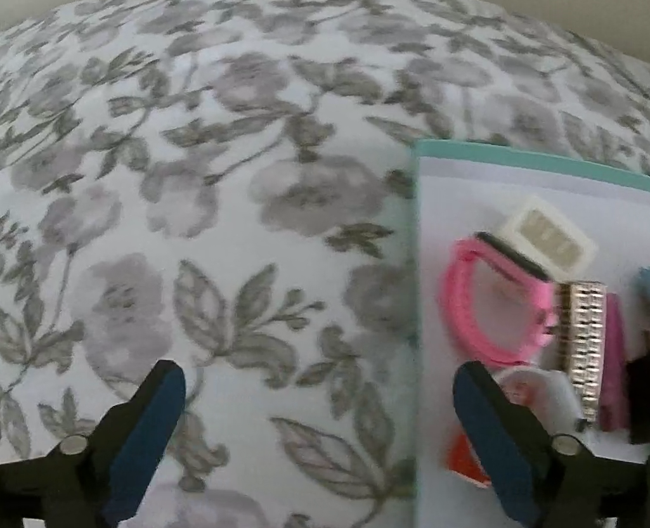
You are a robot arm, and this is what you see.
What's the depth to the point at (122, 271)? Report lengths in centimeters. Roughly is fine.
=> About 20 centimetres
How far apart are the point at (122, 271) and the grey floral bedspread at (192, 208) in real space, point to point? Report lengths in centimeters. Roughly is fine.
=> About 6 centimetres
For this image, determine the depth of the grey floral bedspread at (192, 208). Report lengths in centimeters. Roughly is fine.
=> About 22 centimetres
